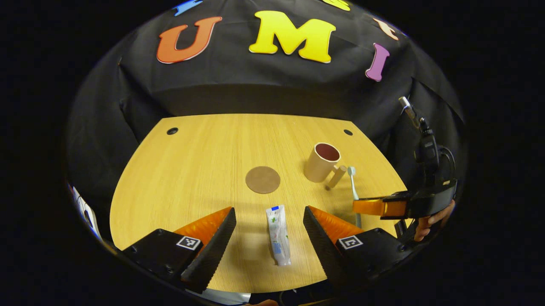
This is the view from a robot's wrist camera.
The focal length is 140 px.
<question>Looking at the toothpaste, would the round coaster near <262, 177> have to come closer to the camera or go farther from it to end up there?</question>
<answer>Closer</answer>
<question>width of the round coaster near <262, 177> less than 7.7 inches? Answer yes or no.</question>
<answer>Yes</answer>
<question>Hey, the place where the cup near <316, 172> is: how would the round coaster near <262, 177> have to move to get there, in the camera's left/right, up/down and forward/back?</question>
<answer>Right: 5.5 inches, up: 0.6 inches, back: 1.0 inches</answer>
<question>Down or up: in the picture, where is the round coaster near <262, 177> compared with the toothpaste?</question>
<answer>Up</answer>
